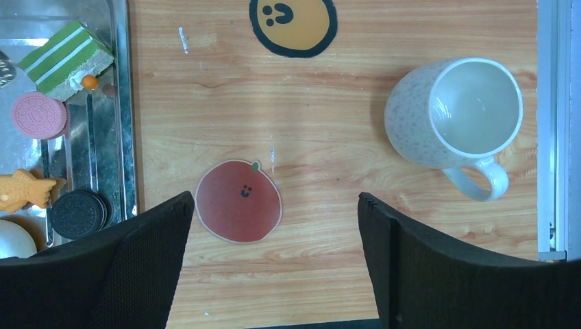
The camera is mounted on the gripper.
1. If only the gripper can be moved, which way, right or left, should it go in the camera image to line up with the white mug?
Right.
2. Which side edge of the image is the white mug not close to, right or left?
Left.
